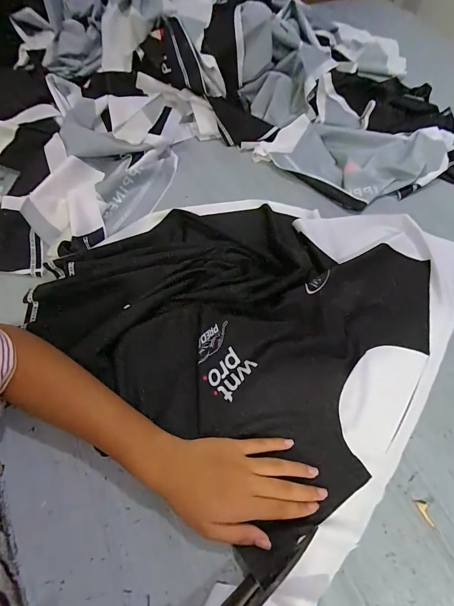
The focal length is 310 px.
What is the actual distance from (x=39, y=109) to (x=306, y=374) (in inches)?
21.34

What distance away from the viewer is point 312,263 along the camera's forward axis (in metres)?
0.428

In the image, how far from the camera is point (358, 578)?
0.931 feet

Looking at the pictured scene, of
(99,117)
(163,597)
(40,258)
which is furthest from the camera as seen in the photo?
(99,117)

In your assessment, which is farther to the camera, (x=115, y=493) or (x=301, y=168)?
(x=301, y=168)

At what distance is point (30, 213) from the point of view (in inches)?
17.50

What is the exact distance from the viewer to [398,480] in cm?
32.7

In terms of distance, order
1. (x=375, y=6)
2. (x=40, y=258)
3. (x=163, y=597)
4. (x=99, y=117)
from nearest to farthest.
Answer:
(x=163, y=597), (x=40, y=258), (x=99, y=117), (x=375, y=6)

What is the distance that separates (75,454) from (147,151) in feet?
1.463

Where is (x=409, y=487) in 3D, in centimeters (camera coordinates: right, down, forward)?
(19.5, 19.7, 32.4)

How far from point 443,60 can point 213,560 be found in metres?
1.545

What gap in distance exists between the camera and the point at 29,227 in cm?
44.2

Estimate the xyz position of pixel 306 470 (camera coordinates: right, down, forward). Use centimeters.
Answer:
(8.4, 17.5, 31.9)

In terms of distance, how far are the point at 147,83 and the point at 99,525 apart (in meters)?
0.660

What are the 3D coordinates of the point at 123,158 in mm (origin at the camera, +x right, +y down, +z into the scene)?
(-166, -229, 498)

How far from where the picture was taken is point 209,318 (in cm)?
39.2

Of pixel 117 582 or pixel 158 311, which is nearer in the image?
pixel 117 582

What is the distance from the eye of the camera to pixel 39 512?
29.2 centimetres

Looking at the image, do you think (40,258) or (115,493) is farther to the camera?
(40,258)

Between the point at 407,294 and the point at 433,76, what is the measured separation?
109.2 centimetres

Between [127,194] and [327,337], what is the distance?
369 millimetres

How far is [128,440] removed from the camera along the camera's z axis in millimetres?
290

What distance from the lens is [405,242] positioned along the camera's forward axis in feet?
1.577
